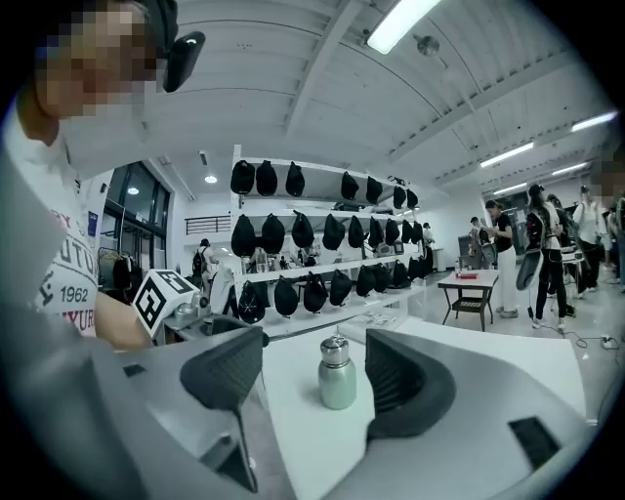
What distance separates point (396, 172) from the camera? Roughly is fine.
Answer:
It's 281 cm away.
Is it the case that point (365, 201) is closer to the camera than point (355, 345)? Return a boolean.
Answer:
False
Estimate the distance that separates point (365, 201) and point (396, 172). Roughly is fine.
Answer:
Estimated: 182 cm.
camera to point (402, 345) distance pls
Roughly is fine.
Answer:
Around 6 cm.
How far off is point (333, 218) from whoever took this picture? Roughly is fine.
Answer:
Close to 106 cm.
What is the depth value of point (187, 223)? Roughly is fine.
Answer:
Estimated at 534 cm.
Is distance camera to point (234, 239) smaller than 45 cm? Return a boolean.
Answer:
False
